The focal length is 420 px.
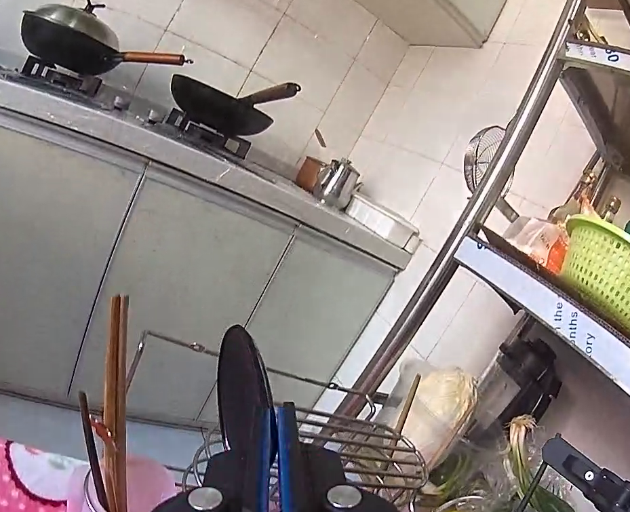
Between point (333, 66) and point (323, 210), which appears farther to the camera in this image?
point (333, 66)

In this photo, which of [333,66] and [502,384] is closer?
[502,384]

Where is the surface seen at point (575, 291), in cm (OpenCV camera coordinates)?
(32.6, 3.3, 44.8)

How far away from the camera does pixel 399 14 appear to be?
1341mm

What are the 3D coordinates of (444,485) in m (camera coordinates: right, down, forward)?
(0.215, 0.354, 0.568)

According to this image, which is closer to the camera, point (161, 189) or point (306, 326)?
point (161, 189)

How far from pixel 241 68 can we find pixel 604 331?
4.355ft

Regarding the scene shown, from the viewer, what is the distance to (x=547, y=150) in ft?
3.117

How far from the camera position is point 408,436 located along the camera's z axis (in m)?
0.559

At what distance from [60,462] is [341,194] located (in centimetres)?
113.8

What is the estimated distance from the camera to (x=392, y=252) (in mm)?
1201

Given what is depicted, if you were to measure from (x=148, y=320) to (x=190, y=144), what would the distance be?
43.3 cm

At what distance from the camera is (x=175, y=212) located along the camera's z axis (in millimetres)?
881

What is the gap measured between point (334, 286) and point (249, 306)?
24.6 centimetres

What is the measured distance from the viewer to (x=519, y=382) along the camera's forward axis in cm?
68.5

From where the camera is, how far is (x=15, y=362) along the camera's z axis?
820 mm

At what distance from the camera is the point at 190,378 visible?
1085 millimetres

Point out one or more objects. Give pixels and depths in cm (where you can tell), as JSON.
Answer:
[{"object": "counter", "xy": [156, 138], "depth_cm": 79.0}, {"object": "black spoon", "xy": [243, 388], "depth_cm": 12.9}, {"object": "pink holder", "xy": [123, 490], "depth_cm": 20.3}, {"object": "green basket", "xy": [618, 273], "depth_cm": 39.1}, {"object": "wire dish rack", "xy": [373, 453]}]
